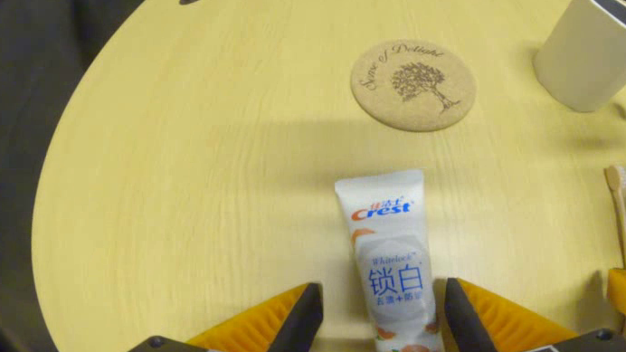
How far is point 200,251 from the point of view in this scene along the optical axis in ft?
0.76

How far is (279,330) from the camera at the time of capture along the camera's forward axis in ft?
0.36

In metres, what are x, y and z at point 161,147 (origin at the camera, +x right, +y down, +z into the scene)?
(-0.166, -0.032, 0.278)

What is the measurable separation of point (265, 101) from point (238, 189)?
10.0 cm

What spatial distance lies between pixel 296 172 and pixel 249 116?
0.275 feet

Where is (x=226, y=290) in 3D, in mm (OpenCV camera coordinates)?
(-76, 105, 215)

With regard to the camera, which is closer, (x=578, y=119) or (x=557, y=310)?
(x=557, y=310)

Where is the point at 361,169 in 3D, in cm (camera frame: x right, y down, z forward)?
(3.9, -0.6, 23.0)

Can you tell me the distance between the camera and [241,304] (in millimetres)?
209

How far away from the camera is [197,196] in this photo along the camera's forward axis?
24.9cm

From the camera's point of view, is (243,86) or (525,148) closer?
(525,148)

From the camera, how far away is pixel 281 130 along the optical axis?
25.7cm

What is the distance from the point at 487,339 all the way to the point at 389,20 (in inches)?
14.08

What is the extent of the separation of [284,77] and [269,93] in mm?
26

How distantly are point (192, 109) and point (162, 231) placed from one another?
0.14m

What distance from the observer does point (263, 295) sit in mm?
208

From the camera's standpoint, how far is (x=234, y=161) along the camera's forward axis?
0.25 metres

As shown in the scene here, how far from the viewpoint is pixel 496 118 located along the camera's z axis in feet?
0.73

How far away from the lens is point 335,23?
0.30 meters

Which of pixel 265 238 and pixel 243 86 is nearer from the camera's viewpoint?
pixel 265 238

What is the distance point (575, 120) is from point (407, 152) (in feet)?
0.67
